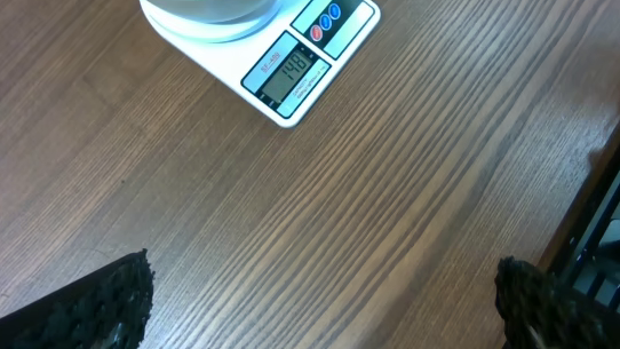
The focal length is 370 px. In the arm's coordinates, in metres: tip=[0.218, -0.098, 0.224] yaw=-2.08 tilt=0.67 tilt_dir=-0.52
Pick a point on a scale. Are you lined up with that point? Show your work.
Scale: at (277, 53)
Where the gripper would land if it went straight down: (328, 240)
Error right in the picture ~ -0.049 m
Error up in the picture ~ 0.165 m
Picture right, in the arm's axes = (cos(yaw), sin(yaw)) = (cos(-2.08), sin(-2.08)) = (-0.487, -0.873)
Picture up, in the arm's axes = (-sin(yaw), cos(yaw)) = (0.873, -0.487)
Move = error right * picture right + error up * picture up = -0.049 * (-0.487, -0.873) + 0.165 * (0.873, -0.487) = (0.168, -0.038) m
New position = tip + move = (0.218, -0.098) + (0.168, -0.038) = (0.386, -0.136) m
Distance to move = sqrt(0.168**2 + (-0.038)**2) = 0.172 m
Lined up (within 0.02 m)? 0.172 >= 0.02, so no
